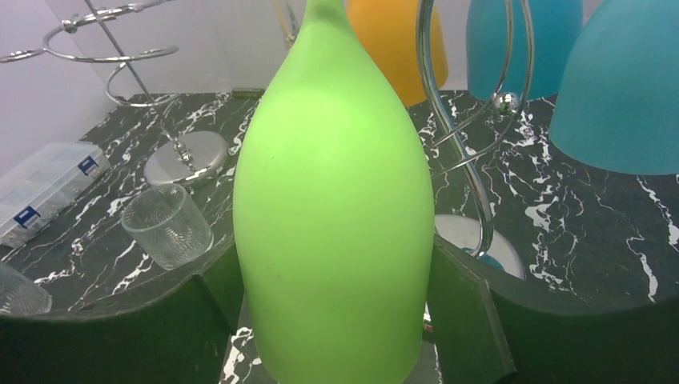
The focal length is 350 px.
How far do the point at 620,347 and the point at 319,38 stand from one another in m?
0.102

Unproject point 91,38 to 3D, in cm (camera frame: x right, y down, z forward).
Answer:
(-56.7, -36.0, 78.3)

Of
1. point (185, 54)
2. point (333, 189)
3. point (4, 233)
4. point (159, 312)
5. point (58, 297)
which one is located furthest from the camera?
point (185, 54)

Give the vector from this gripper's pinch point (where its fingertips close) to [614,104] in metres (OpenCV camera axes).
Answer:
(0.146, -0.064, 0.024)

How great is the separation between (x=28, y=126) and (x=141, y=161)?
0.330m

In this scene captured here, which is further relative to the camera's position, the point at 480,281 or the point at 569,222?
the point at 569,222

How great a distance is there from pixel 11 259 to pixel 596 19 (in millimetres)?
721

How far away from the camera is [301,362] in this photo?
4.33 inches

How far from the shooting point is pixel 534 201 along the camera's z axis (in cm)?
41.8

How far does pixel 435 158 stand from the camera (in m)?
0.503

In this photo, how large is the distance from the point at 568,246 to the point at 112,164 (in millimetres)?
731

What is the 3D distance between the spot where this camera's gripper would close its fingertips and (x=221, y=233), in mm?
356

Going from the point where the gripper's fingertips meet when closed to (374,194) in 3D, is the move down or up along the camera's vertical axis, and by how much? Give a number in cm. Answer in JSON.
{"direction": "up", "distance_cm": 1.8}

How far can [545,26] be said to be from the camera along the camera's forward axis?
0.230 meters

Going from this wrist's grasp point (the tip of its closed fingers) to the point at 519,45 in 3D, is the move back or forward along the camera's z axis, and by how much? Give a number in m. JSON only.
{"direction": "forward", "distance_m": 0.091}

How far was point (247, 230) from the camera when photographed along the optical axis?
0.348 feet

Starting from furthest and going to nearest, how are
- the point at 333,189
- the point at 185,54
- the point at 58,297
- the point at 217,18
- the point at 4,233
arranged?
1. the point at 185,54
2. the point at 217,18
3. the point at 4,233
4. the point at 58,297
5. the point at 333,189

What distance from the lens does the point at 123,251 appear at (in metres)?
0.475

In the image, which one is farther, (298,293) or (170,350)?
(298,293)

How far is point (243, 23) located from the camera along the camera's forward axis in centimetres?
65.3

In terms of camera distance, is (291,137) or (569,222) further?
(569,222)

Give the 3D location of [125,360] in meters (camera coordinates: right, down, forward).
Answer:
(-0.039, 0.030, 0.062)

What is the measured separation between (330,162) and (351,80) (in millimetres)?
27

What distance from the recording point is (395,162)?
0.333ft

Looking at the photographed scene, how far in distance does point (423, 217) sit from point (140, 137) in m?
0.741

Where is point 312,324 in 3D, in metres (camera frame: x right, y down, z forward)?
(-0.008, 0.038, 0.103)

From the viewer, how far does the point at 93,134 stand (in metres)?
0.742
